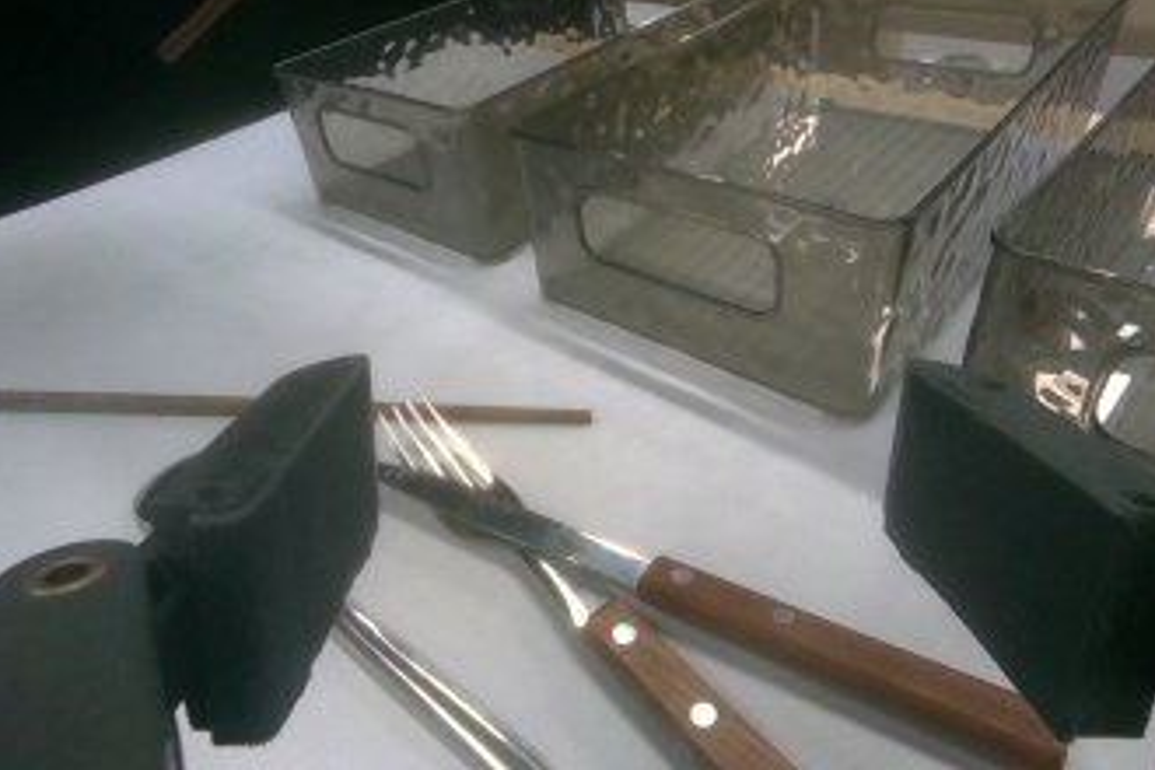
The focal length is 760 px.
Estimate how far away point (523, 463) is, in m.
0.26
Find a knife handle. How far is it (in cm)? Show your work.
Location: (967, 708)
Endpoints: (844, 689), (867, 638)
Apparent span = √((867 - 844)² + (689 - 638)²) = 56 px
Physical span ≈ 1.3 cm
Depth = focal length · physical span / apparent span = 760 · 1.3 / 56 = 17.6 cm
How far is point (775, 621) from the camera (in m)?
0.19
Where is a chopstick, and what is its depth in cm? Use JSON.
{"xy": [19, 400], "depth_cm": 31.6}
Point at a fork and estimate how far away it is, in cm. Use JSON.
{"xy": [425, 446], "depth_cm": 27.0}
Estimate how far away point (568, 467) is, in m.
0.25
